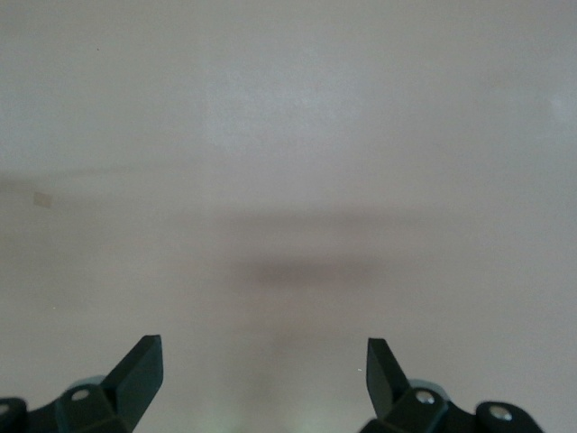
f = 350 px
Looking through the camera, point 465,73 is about 53.8 cm away.
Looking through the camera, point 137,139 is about 56.2 cm away.
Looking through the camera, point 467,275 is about 60.2 cm away.
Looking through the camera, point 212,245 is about 59.5 cm away.
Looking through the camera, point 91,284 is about 61.0 cm away.
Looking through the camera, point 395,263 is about 59.9 cm away.
